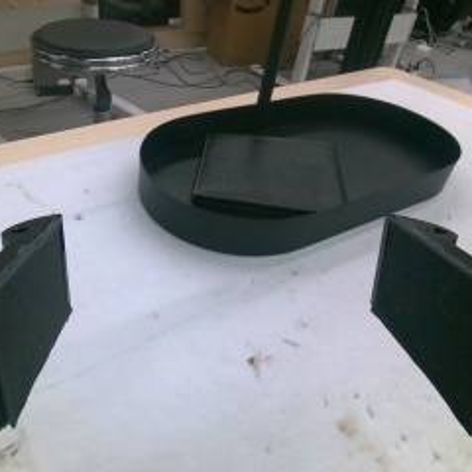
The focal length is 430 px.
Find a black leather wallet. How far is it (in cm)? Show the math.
Position in the image: (264, 174)
Endpoints: (199, 169), (340, 181)
Apparent span = √((340 − 199)² + (181 − 169)²) = 142 px
Real span ≈ 11.1 cm
Depth = focal length × real span ÷ apparent span = 430 × 11.1 ÷ 142 = 33.6 cm
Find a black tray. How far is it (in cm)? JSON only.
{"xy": [398, 152], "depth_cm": 41.7}
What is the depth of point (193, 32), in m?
2.715
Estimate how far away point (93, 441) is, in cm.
18.2
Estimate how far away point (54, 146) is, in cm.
37.7
